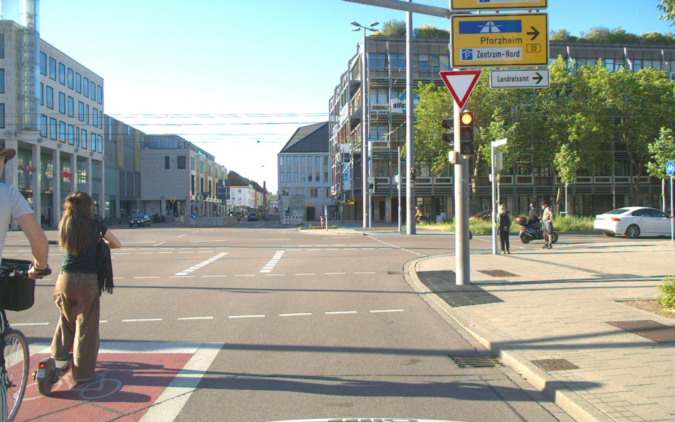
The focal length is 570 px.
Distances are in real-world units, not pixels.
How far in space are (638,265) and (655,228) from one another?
15621mm

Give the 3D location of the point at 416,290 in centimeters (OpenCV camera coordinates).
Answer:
(139, 148, 1068)

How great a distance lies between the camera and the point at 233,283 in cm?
1130

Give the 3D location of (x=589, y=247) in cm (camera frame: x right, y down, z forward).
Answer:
(879, 137, 2028)

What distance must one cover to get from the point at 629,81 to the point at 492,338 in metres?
62.3

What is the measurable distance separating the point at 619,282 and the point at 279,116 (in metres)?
26.0

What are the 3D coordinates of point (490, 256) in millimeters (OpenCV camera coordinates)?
(4482, 1428, 17225)

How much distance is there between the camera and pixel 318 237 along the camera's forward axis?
88.4 ft

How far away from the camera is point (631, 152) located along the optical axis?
228 ft

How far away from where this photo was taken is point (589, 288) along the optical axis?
9.90m

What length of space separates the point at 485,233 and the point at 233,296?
21353 millimetres

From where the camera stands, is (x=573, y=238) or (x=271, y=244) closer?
(x=271, y=244)

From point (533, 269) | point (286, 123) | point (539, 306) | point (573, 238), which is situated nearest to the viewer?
point (539, 306)

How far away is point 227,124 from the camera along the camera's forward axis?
3652 cm

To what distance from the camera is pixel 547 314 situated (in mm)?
7874

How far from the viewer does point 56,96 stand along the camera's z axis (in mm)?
70233

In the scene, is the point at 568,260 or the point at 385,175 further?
the point at 385,175

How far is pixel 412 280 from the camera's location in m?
12.1

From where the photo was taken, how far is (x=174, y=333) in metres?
6.87

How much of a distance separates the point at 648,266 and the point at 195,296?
10.5 meters

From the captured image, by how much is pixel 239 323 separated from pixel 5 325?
445cm

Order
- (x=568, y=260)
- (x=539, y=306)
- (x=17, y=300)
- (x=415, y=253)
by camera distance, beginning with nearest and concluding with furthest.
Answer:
(x=17, y=300) → (x=539, y=306) → (x=568, y=260) → (x=415, y=253)
